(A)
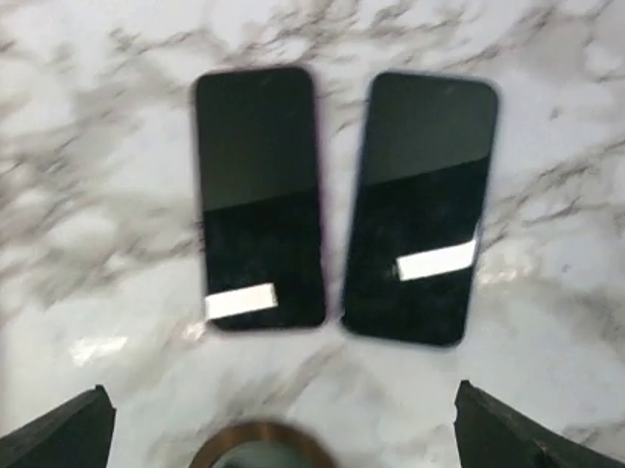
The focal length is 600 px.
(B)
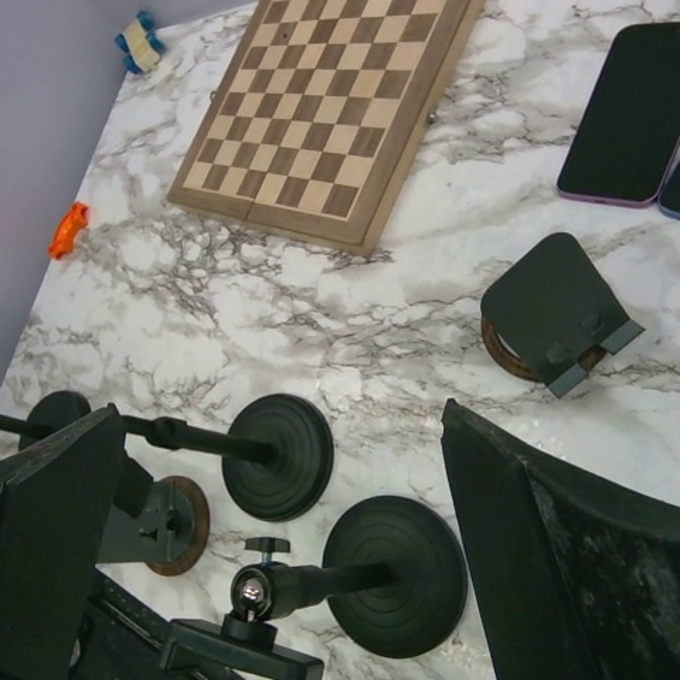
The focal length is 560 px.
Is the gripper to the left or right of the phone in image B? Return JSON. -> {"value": "left"}
